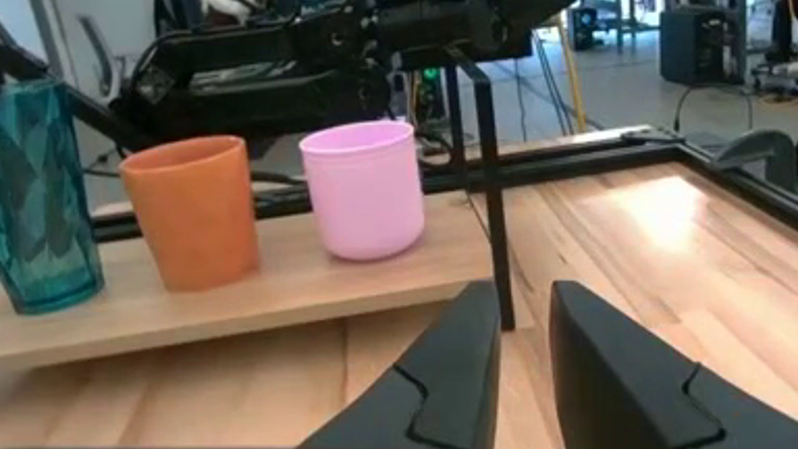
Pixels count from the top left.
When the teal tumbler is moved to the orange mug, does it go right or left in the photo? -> right
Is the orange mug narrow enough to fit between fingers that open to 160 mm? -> yep
